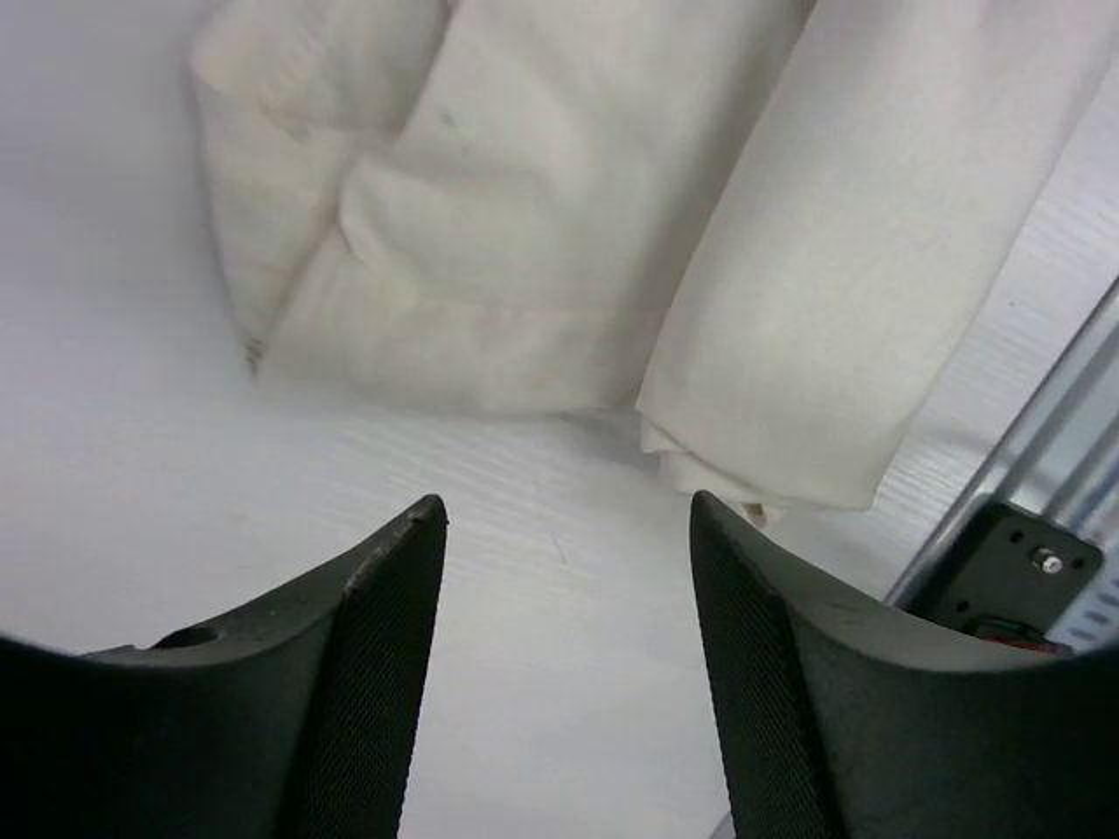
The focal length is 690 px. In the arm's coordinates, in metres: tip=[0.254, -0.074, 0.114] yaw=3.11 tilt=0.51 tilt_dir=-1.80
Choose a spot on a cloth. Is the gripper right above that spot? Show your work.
Cloth: at (467, 191)
Spot straight below the gripper: (531, 361)
Offset right in the image ≈ -0.019 m
Offset up in the image ≈ 0.059 m
Image right, in the arm's axes = (cos(yaw), sin(yaw)) = (cos(3.11), sin(3.11)) = (-1.000, 0.032)
Image up, in the arm's axes = (-sin(yaw), cos(yaw)) = (-0.032, -1.000)
Move = offset right * image right + offset up * image up = -0.019 * (-1.000, 0.032) + 0.059 * (-0.032, -1.000) = (0.017, -0.060) m
Goal = tip + move = (0.254, -0.074) + (0.017, -0.060) = (0.271, -0.134) m
Distance to move = sqrt(0.017^2 + (-0.060)^2) = 0.062 m
Lined up (within 0.02 m)? 0.062 >= 0.02, so no
